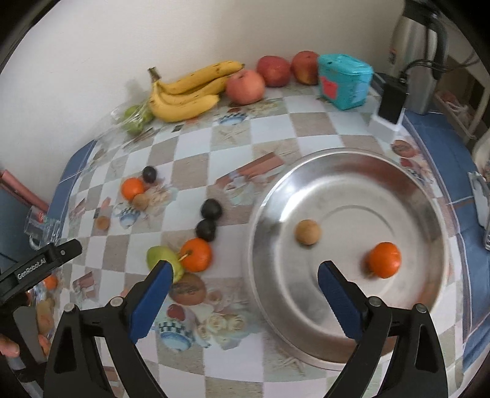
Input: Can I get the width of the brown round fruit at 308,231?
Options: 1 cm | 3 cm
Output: 3 cm
